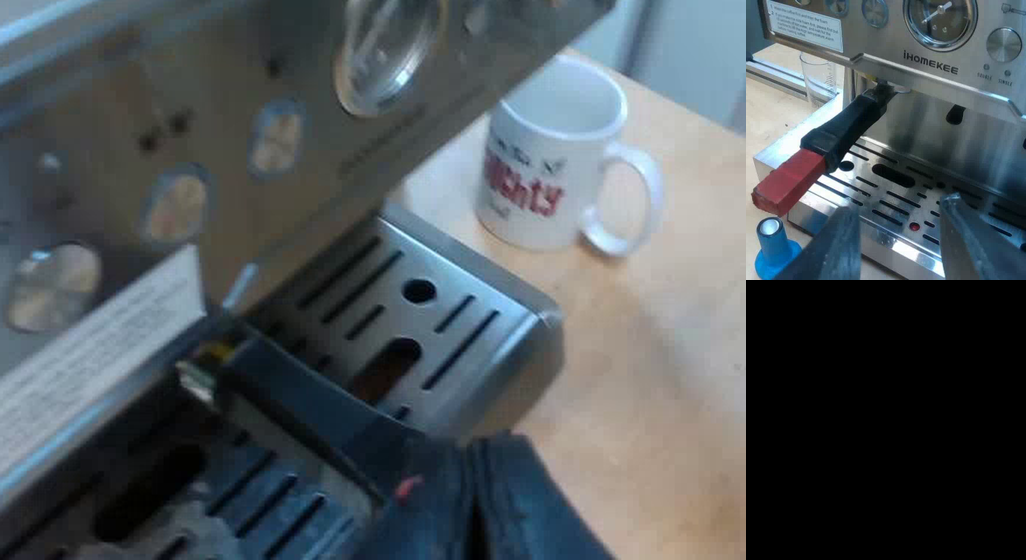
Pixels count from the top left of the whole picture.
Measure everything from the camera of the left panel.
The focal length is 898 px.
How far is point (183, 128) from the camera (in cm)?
17.6
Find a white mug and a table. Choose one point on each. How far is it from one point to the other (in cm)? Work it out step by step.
White mug: pixel (556, 155), depth ≈ 52.3 cm
Table: pixel (734, 370), depth ≈ 53.8 cm
Gap in the image plane ≈ 16.6 cm
Depth gap = 53.8 − 52.3 = 1.5 cm
Total distance = √(gap in the image plane² + depth gap²) = √(16.6² + 1.5²) = 16.7 cm
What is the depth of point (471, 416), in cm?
42.8
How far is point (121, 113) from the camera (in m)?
0.159
